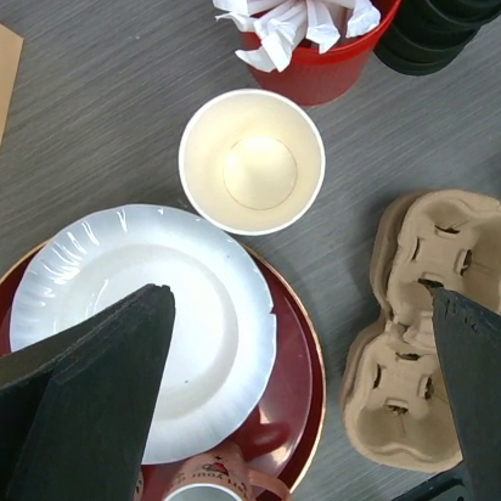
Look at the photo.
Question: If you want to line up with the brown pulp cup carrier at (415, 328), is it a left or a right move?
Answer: Right

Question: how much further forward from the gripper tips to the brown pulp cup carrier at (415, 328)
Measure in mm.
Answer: 89 mm

